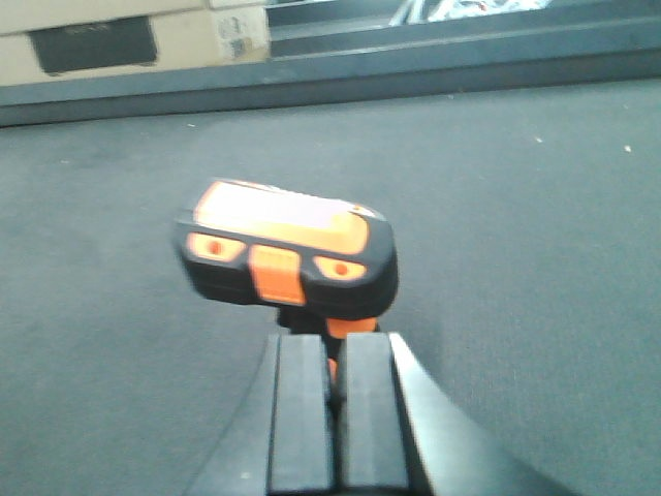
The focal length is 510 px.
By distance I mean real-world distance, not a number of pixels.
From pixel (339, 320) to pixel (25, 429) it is 28.4 centimetres.
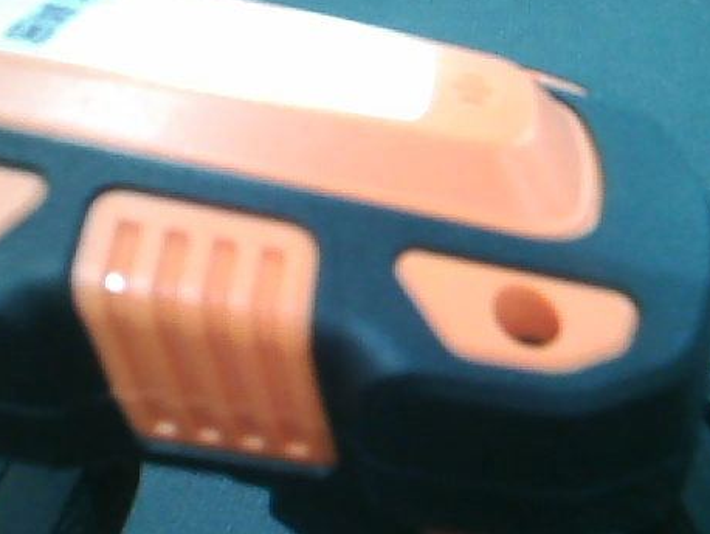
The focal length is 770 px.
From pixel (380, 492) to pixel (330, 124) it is 3.1 centimetres.
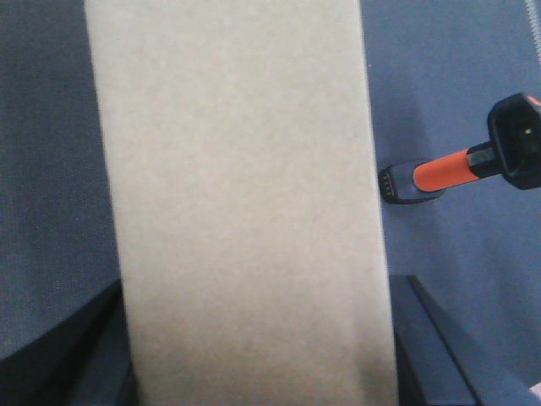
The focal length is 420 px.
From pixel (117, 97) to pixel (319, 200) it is 4.1 centimetres.
